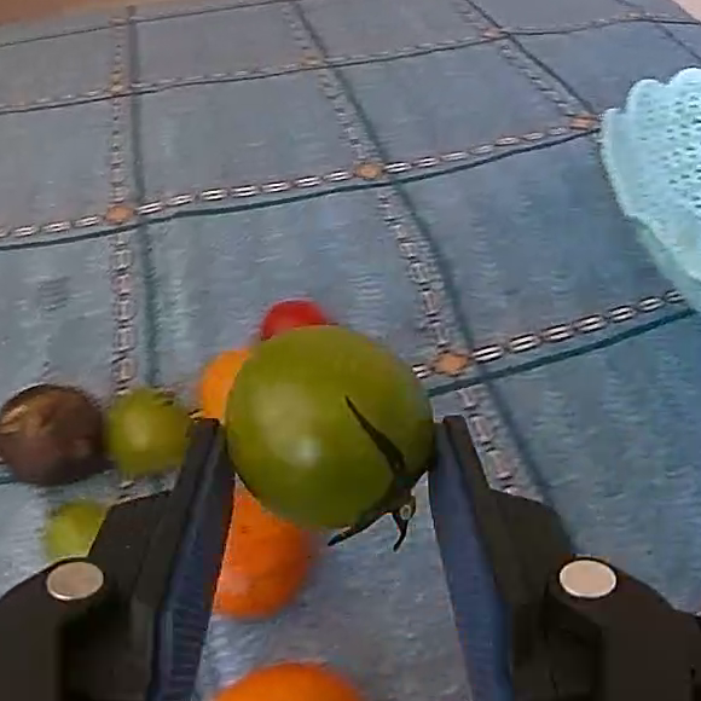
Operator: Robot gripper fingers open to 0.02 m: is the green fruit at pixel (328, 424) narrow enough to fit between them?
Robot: Nope
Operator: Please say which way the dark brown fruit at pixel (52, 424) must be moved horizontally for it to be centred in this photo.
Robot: right
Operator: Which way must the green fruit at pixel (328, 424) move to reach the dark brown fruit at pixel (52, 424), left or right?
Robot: left
